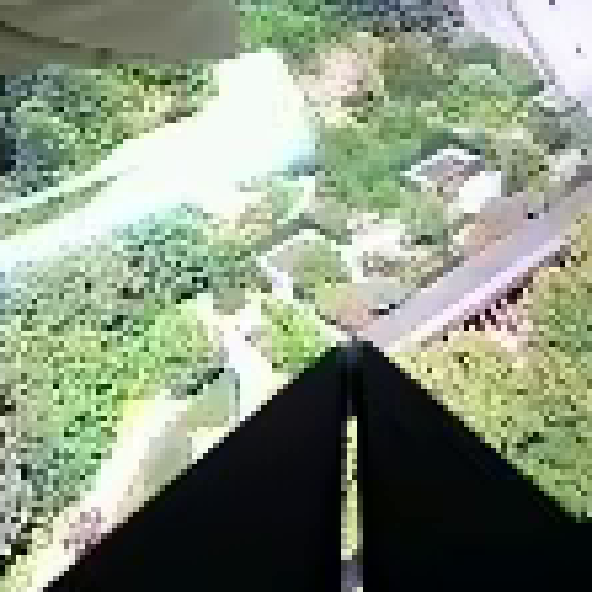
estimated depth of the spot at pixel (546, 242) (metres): 0.599
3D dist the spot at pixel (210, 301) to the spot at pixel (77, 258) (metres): 0.058
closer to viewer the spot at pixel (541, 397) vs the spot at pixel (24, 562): spot at pixel (24, 562)
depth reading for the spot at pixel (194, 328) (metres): 0.534
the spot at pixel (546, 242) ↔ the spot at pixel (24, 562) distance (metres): 0.275
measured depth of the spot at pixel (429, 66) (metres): 0.610
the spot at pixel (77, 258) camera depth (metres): 0.529
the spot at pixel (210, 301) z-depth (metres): 0.540
